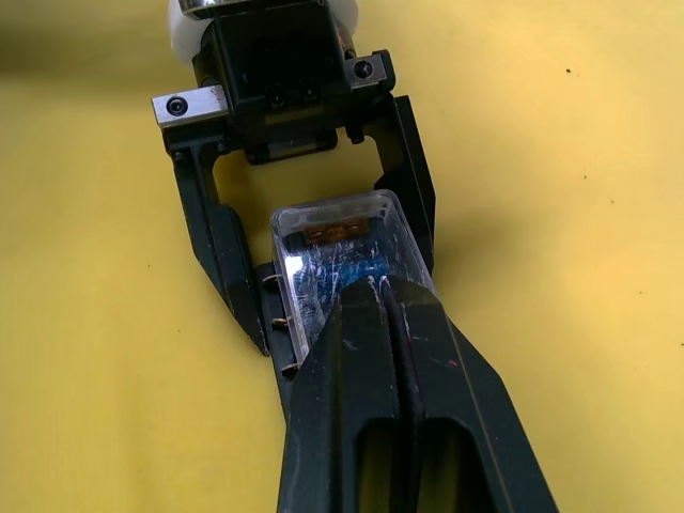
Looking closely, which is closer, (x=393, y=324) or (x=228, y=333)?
(x=393, y=324)

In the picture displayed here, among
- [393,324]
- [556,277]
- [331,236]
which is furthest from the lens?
[556,277]

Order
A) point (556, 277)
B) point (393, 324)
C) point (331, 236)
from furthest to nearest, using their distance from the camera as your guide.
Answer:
point (556, 277), point (331, 236), point (393, 324)

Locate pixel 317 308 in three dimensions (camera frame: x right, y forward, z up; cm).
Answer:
(-0.7, 11.3, -1.5)

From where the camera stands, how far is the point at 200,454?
0.12 meters

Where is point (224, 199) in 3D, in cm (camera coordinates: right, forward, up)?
(-4.4, 15.5, 2.0)

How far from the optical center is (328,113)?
14.0 centimetres

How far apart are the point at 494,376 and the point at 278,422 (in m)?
0.07

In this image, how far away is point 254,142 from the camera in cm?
14.6

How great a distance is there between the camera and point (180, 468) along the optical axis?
0.12 m

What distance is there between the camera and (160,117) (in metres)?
0.12

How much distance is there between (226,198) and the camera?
155 millimetres

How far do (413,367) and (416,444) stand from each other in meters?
0.01

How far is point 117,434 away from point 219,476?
3.2 cm

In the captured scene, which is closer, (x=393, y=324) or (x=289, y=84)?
(x=393, y=324)

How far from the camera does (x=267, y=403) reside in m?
0.12

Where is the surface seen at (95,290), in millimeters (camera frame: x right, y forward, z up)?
(-81, 136, -12)

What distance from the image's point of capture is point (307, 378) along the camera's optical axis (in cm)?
6.6

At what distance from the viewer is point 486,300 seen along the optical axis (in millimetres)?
141

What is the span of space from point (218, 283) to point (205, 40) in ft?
0.25

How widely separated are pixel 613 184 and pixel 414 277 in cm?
10.6

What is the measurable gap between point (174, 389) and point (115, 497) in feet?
0.10

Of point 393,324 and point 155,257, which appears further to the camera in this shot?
point 155,257
